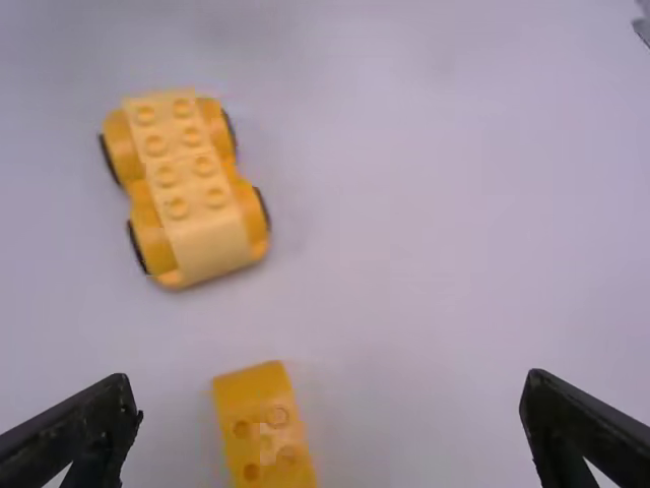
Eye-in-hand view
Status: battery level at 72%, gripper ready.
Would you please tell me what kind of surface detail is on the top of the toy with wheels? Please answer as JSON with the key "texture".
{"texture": "raised round studs in two rows"}
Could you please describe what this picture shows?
Two yellow toy building-block pieces, one of them shaped like a car with dark wheels, lie on a pale surface, with the black fingers of a gripper at the lower left and right edges.
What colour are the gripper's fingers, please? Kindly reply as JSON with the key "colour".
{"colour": "black"}
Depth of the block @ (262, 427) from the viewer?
0.156 m
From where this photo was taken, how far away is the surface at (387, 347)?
0.204 m
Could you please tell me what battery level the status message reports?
The battery level is reported as 72%.
